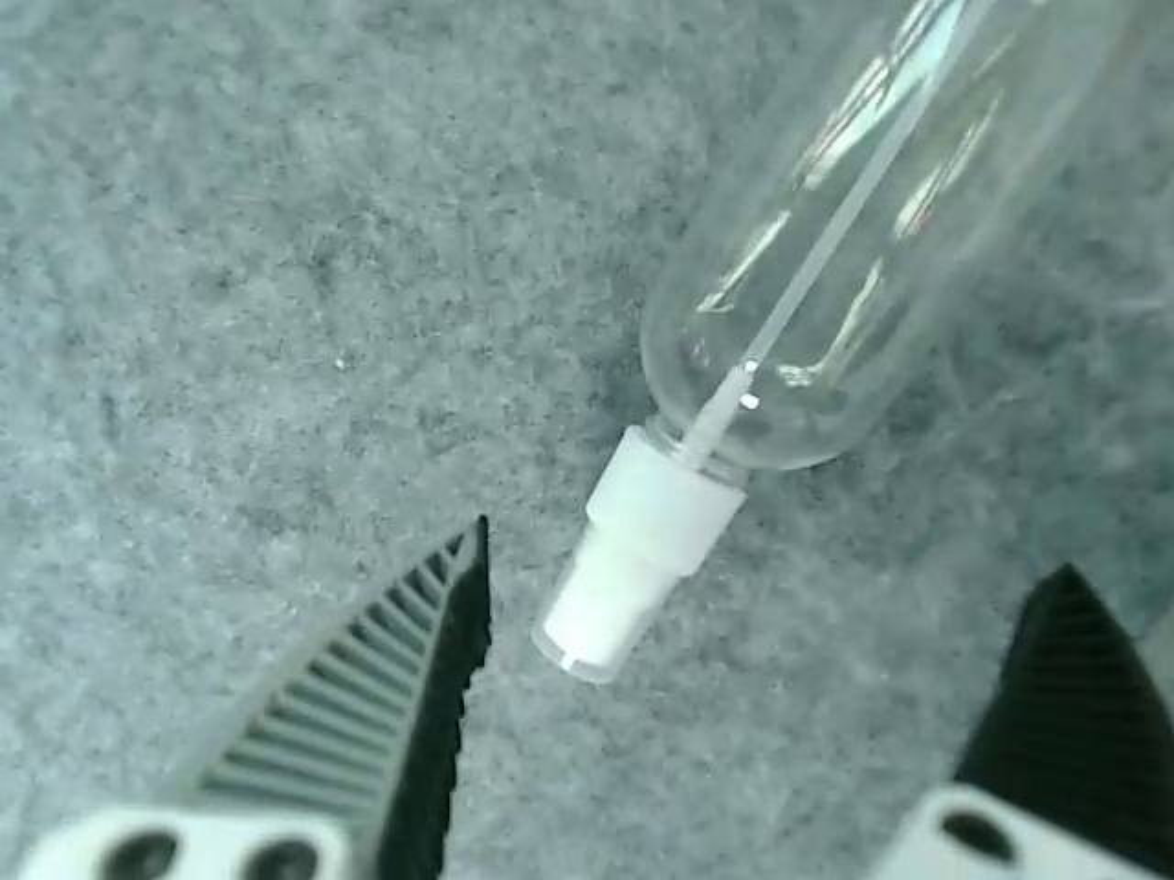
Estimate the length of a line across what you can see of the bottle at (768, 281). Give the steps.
Actual size ~ 5.3 cm
Edge pixels: (690, 229), (911, 377)
Size in pixels = sqrt((911 - 690)**2 + (377 - 229)**2) = 266 px
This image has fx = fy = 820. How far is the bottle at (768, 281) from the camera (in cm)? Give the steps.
Distance = focal length * actual size / size in pixels = 820 * 5.3 / 266 = 16.3 cm
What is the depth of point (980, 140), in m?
0.157
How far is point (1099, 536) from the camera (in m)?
0.164
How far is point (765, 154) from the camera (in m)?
0.162
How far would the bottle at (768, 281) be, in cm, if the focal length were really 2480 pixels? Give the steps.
Distance = focal length * actual size / size in pixels = 2480 * 5.3 / 266 = 49.4 cm
